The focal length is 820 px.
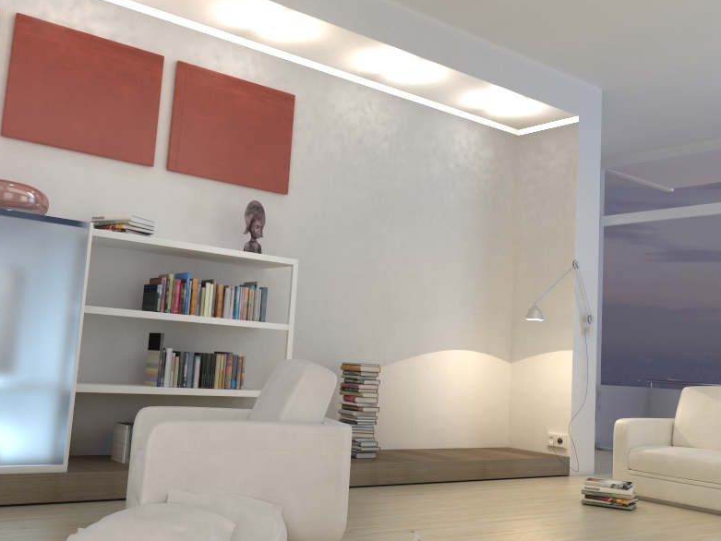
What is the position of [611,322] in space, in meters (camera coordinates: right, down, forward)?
(4.08, 0.84, 13.38)

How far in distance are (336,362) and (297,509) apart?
3.03 m

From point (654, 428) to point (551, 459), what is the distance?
1009 millimetres

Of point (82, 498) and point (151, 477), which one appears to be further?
point (82, 498)

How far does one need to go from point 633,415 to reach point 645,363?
293 cm

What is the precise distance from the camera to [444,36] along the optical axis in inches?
256

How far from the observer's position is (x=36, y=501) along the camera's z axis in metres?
4.38

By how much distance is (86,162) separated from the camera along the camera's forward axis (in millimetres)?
5350

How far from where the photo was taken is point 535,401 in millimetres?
7552

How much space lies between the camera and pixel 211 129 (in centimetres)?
590

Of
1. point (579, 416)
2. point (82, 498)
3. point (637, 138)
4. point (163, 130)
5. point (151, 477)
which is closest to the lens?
point (151, 477)

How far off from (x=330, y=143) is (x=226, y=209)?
1.13 meters

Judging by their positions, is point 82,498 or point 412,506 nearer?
point 82,498

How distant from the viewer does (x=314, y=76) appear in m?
6.55

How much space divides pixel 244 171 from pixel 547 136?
3.21 metres

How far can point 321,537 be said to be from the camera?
11.7ft

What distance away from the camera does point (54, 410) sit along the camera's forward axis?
4.49 m

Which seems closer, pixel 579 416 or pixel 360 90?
pixel 360 90

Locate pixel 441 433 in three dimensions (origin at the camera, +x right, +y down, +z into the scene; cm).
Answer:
(71, 143, 723)

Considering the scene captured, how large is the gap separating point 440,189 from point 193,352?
300 cm

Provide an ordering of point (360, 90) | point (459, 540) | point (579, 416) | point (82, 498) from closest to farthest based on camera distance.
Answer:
point (459, 540), point (82, 498), point (360, 90), point (579, 416)

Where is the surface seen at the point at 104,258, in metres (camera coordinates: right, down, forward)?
(-1.69, -0.08, 5.40)

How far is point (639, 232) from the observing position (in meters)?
13.5
